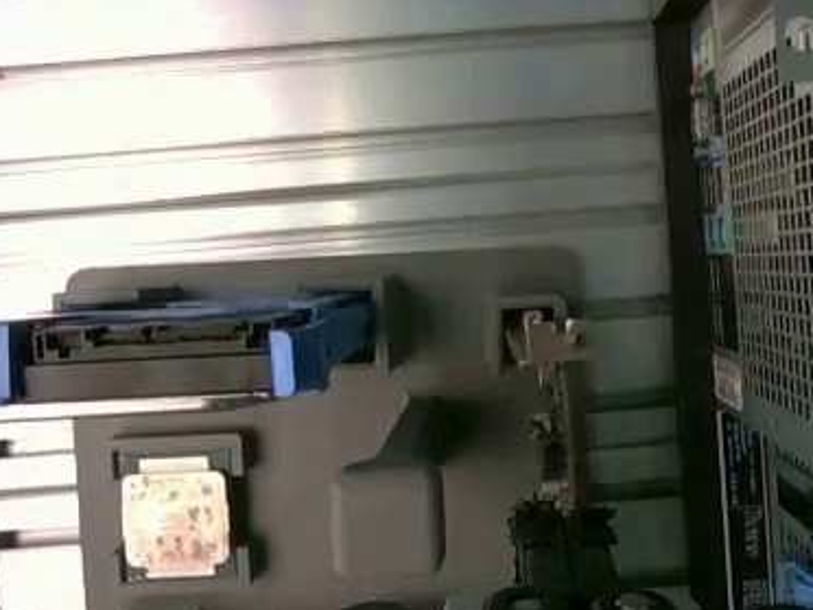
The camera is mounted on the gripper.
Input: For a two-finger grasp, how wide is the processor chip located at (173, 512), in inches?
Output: 1.7
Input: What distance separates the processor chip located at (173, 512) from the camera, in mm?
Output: 351
